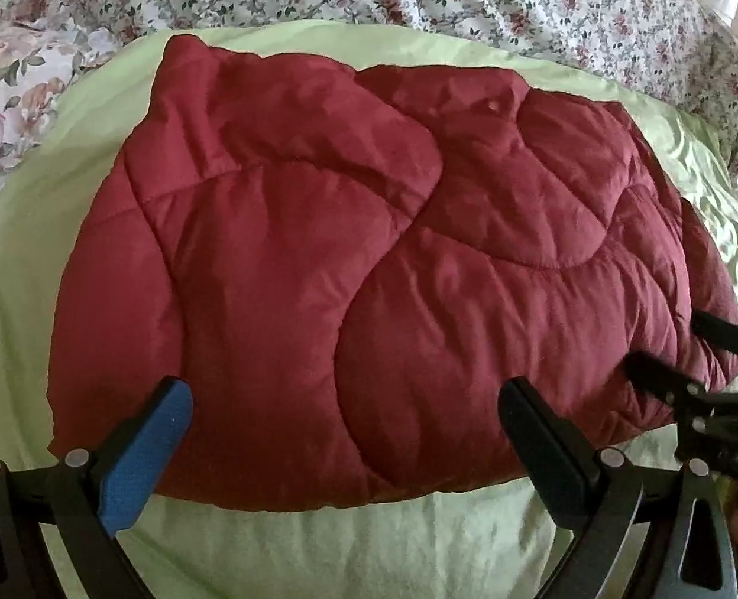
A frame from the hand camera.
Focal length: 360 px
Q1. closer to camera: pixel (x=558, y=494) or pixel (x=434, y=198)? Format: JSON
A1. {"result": "pixel (x=558, y=494)"}

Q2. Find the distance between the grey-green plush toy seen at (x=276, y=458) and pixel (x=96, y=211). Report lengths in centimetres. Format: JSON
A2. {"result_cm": null}

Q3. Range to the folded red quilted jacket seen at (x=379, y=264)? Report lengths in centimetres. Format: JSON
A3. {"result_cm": 15.4}

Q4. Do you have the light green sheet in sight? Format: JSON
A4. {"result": true}

